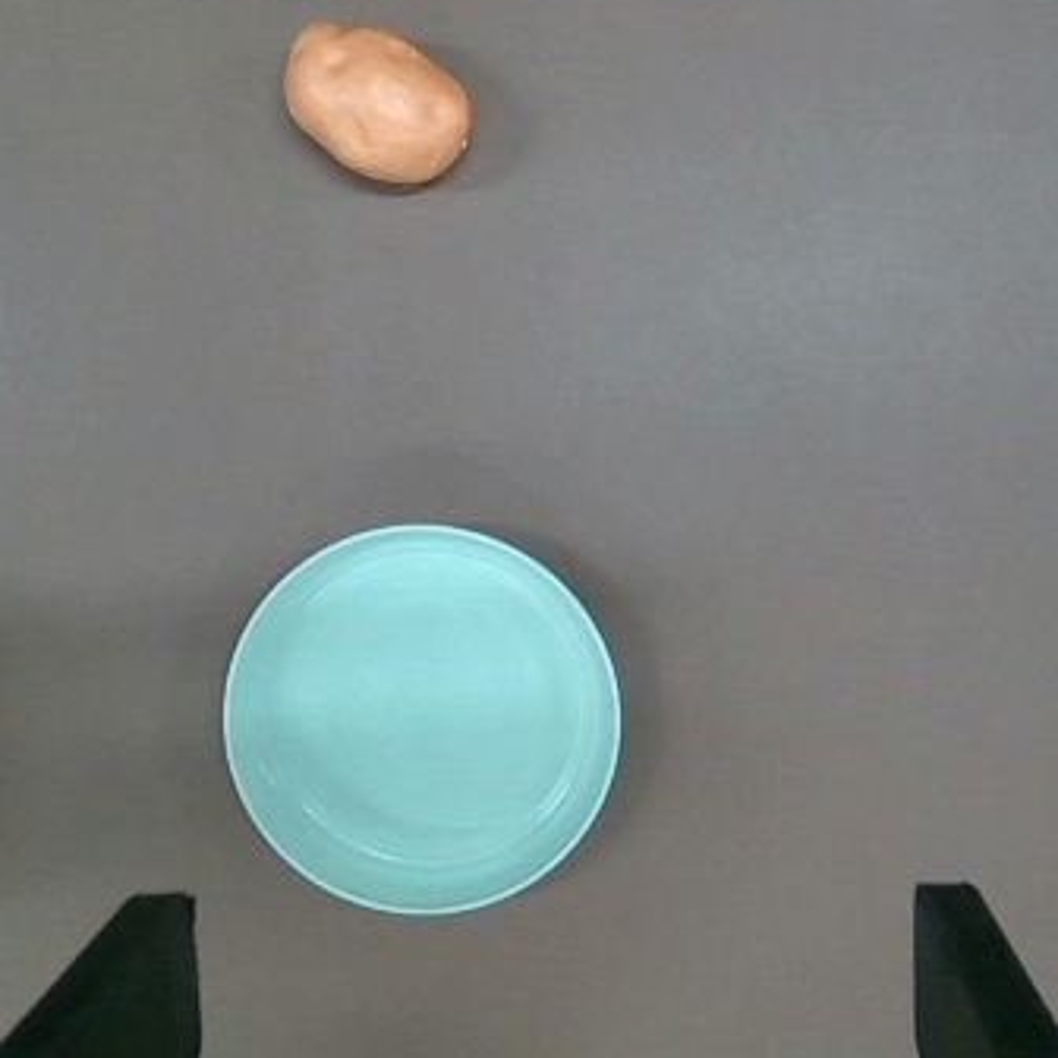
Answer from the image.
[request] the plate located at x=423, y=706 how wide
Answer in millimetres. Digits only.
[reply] 197
